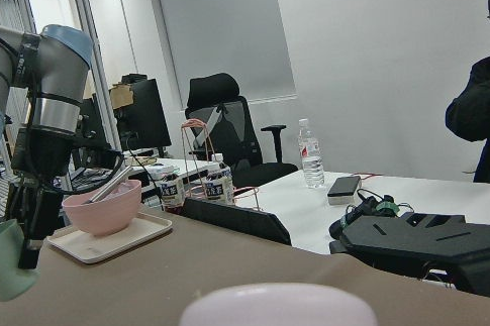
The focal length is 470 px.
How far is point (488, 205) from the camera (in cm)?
108.7
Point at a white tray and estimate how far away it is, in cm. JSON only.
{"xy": [87, 247], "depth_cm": 107.9}
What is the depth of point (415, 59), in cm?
265.3
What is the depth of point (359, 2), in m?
2.866
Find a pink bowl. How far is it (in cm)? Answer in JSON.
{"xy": [103, 217], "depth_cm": 110.4}
